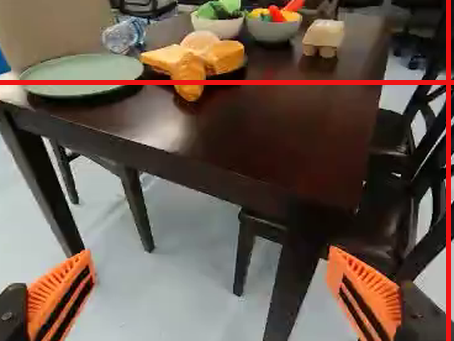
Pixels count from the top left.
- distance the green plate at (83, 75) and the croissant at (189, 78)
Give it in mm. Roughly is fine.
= 268
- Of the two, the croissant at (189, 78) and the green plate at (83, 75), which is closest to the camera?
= croissant
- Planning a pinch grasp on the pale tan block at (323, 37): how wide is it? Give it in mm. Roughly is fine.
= 94
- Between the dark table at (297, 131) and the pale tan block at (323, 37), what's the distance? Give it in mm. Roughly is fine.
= 406
